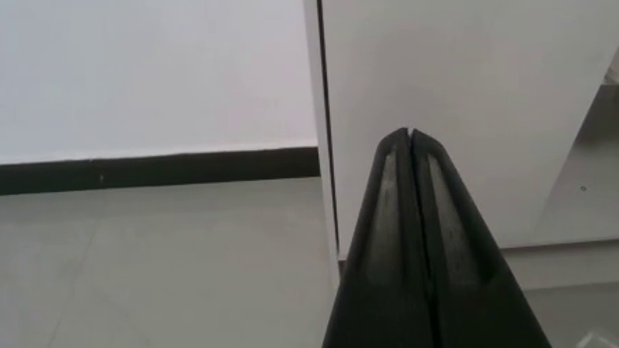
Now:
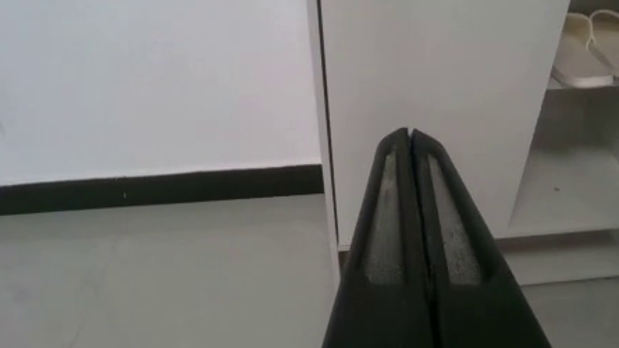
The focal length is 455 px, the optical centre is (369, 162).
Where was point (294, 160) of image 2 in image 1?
[290, 142]
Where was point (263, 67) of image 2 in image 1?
[253, 41]
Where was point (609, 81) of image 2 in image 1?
out of view
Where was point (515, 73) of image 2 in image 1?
[562, 76]
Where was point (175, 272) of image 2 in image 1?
[159, 266]
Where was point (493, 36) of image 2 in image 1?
[540, 33]
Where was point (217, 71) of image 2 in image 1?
[200, 45]
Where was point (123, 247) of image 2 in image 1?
[101, 236]
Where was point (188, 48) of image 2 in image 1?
[164, 17]
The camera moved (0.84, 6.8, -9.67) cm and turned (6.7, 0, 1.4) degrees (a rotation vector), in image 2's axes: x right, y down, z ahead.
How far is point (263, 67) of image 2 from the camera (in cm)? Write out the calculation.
Match in image 1: (253, 41)
Lens distortion: small
Without the rotation = (253, 41) rotated by (-6.7, 0, -1.4) degrees = (253, 99)
Disparity in y = 99 - 67 = 32 px
Pixels from centre = 99 - 162 = -63 px
Depth = (focal length · move down - pixels from centre · move ahead) / disparity = (455 · 6.8 - (-63) · (-9.67)) / 32 = (3094 - 609.21) / 32 = 2484.79 / 32 = 77.6 cm
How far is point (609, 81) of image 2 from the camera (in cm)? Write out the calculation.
Match in image 1: out of view, so can't triangulate
Depth by eye ≈ 60.2 cm
